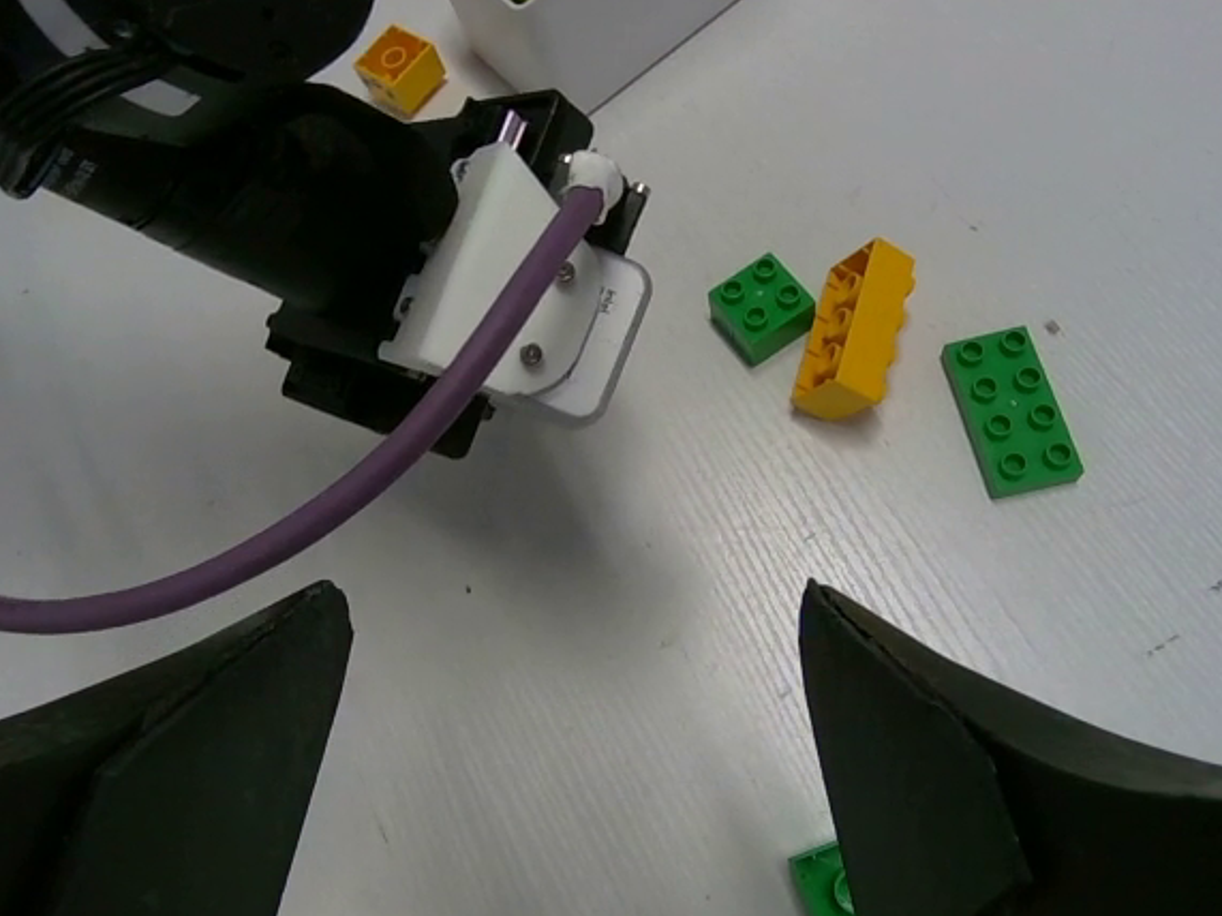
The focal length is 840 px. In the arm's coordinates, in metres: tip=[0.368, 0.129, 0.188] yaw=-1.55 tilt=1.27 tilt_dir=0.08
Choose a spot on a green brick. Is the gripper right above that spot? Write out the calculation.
Green brick: at (1004, 397)
Spot straight below the gripper: (673, 730)
Gap right in the picture ≈ 0.130 m
Gap up in the picture ≈ 0.119 m
Picture right, in the arm's axes = (cos(yaw), sin(yaw)) = (cos(-1.55), sin(-1.55)) = (0.021, -1.000)
Picture up, in the arm's axes = (-sin(yaw), cos(yaw)) = (1.000, 0.021)
Move = gap right × picture right + gap up × picture up = 0.130 × (0.021, -1.000) + 0.119 × (1.000, 0.021) = (0.122, -0.128) m
New position = tip + move = (0.368, 0.129) + (0.122, -0.128) = (0.490, 0.001) m
Distance to move = √(0.122² + (-0.128)²) = 0.177 m
Lined up (within 0.02 m)? 0.177 ≥ 0.02, so no
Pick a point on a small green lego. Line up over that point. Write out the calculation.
Small green lego: at (762, 307)
Spot straight below the gripper: (673, 730)
Gap right in the picture ≈ 0.042 m
Gap up in the picture ≈ 0.161 m
Picture right, in the arm's axes = (cos(yaw), sin(yaw)) = (cos(-1.55), sin(-1.55)) = (0.021, -1.000)
Picture up, in the arm's axes = (-sin(yaw), cos(yaw)) = (1.000, 0.021)
Move = gap right × picture right + gap up × picture up = 0.042 × (0.021, -1.000) + 0.161 × (1.000, 0.021) = (0.162, -0.039) m
New position = tip + move = (0.368, 0.129) + (0.162, -0.039) = (0.530, 0.090) m
Distance to move = √(0.162² + (-0.039)²) = 0.167 m
Already lined up (within 0.02 m)? 0.167 ≥ 0.02, so no
